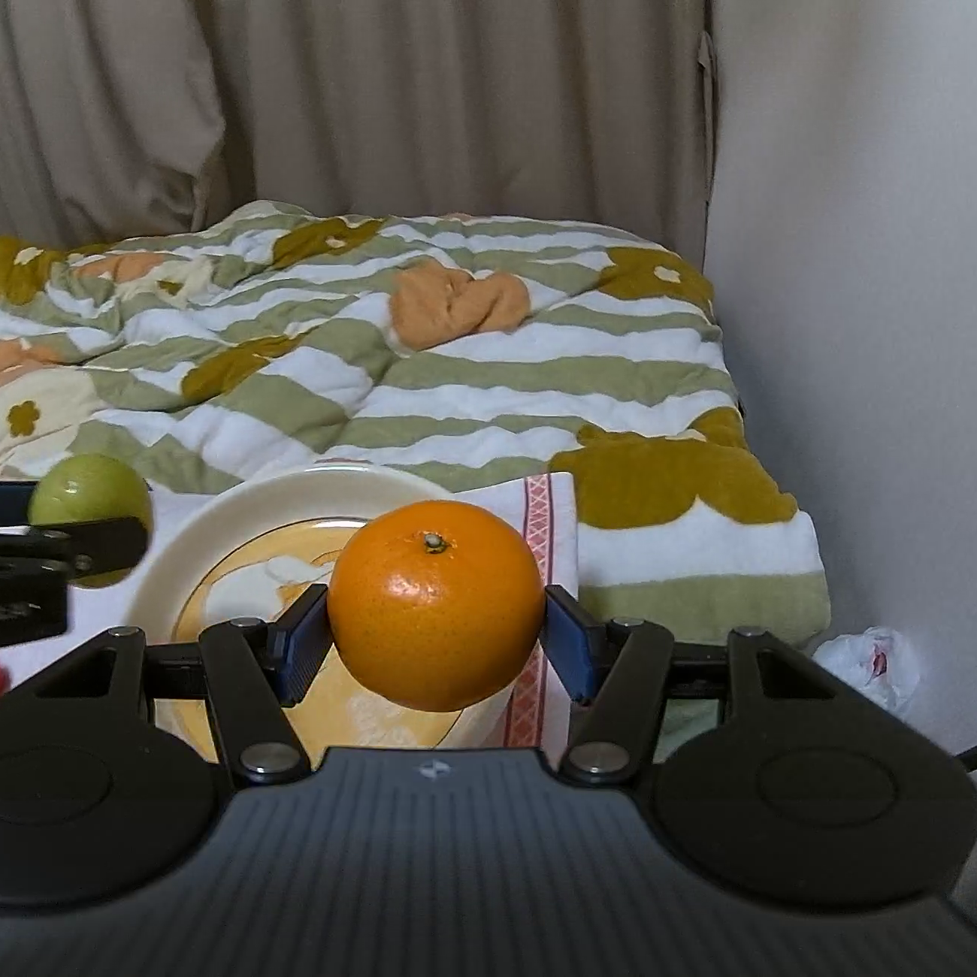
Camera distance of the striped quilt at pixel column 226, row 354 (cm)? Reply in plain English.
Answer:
Measured from the camera, the striped quilt at pixel column 226, row 354 is 78.1cm away.
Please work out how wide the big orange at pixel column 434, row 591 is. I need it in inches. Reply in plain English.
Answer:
To grasp the big orange at pixel column 434, row 591, the gripper must open about 1.9in.
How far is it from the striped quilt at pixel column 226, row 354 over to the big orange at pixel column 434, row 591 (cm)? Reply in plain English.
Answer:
The distance from the striped quilt at pixel column 226, row 354 to the big orange at pixel column 434, row 591 is 75.9cm.
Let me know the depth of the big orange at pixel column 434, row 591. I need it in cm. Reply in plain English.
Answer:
Seen from the camera, the big orange at pixel column 434, row 591 lies at a depth of 11.3cm.
